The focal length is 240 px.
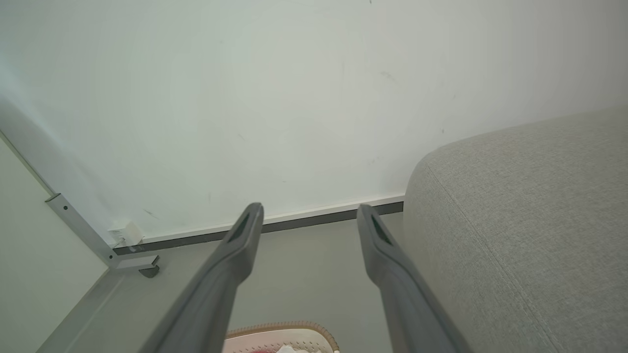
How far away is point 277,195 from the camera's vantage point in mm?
812

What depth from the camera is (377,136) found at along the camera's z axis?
674 mm

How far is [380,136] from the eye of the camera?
0.673 metres

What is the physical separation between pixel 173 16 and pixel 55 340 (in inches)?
37.28

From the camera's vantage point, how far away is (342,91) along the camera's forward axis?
0.615 m

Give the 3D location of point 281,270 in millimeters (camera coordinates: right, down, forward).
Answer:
(-98, 233, 739)

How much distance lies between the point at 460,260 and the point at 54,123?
44.53 inches

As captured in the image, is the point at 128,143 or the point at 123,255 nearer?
the point at 128,143

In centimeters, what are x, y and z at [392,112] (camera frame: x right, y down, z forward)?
(21.2, -22.2, 63.5)

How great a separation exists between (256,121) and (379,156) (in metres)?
0.369

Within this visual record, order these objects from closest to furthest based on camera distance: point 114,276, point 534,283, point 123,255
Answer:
point 534,283 < point 114,276 < point 123,255

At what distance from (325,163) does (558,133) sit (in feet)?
1.702

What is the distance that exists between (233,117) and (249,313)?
54.1 centimetres

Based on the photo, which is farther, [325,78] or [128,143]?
[128,143]

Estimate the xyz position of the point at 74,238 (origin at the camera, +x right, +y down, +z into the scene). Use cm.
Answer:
(-77.1, 13.9, 73.7)

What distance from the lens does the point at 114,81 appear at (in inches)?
25.02

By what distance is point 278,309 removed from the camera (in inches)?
24.78

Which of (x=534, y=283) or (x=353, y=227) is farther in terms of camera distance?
(x=353, y=227)

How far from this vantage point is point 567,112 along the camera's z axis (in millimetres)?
587

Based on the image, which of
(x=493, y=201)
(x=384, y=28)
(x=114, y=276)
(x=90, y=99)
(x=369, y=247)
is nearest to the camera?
(x=369, y=247)

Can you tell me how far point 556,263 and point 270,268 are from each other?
0.679m

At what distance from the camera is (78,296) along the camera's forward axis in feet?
2.349

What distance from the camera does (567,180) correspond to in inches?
9.91
